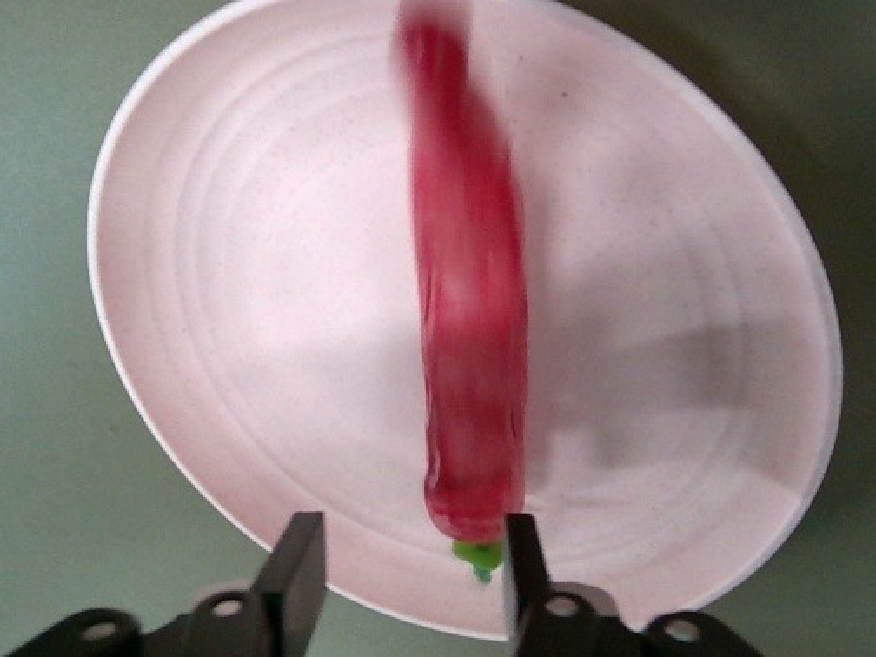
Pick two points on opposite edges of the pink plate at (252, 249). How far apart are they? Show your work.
Real size ≈ 18.5 cm
Edges: (129, 93), (800, 514)
Size in pixels = √((800 − 129)² + (514 − 93)²) = 792 px
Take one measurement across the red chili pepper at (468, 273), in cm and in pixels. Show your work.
Real size ≈ 2.4 cm
Edges: (419, 276), (523, 270)
Size in pixels = √((523 − 419)² + (276 − 270)²) = 104 px
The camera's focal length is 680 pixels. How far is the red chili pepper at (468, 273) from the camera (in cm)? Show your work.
Depth = focal length × real size / size in pixels = 680 × 2.4 / 104 = 15.7 cm
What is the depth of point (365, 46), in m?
0.147
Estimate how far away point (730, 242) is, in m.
0.144
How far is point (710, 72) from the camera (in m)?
0.141
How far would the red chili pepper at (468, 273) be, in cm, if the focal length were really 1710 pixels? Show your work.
Depth = focal length × real size / size in pixels = 1710 × 2.4 / 104 = 39.5 cm
